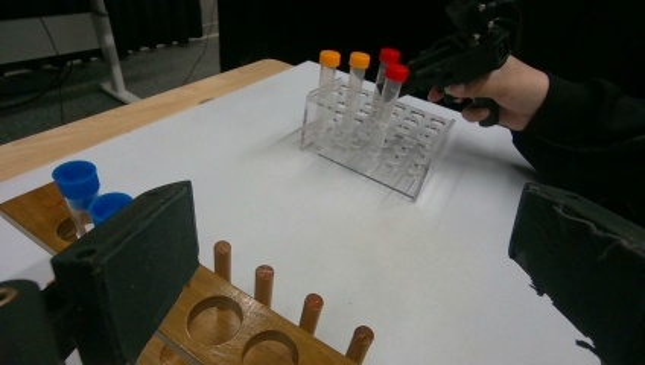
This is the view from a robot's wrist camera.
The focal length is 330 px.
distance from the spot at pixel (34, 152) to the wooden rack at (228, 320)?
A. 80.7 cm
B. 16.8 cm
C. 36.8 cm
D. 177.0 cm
C. 36.8 cm
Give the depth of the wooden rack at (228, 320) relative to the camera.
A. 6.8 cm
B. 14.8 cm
B. 14.8 cm
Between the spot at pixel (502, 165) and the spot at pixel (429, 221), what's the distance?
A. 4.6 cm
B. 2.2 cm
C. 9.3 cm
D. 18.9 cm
D. 18.9 cm
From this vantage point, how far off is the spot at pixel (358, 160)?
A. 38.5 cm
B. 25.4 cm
A. 38.5 cm
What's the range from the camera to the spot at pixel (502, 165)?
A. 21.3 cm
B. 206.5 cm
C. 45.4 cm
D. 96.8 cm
C. 45.4 cm
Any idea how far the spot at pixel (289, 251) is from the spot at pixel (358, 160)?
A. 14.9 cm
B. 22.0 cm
A. 14.9 cm
